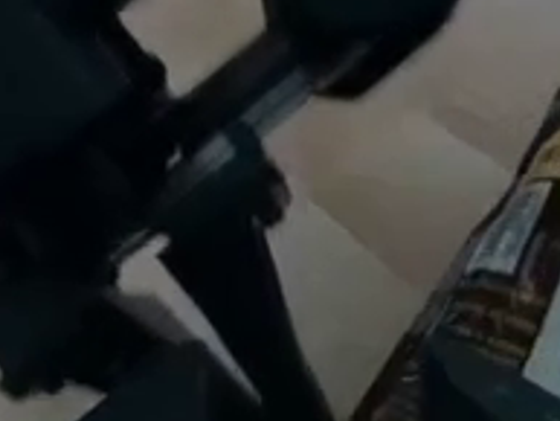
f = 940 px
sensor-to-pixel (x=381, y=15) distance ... 17.9 cm
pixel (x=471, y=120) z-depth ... 28.3 cm
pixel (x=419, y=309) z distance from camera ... 24.1 cm
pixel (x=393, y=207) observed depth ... 27.1 cm
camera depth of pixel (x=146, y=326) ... 19.4 cm
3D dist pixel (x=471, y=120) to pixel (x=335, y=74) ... 10.2 cm
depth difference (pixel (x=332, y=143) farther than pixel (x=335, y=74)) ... 11.4 cm
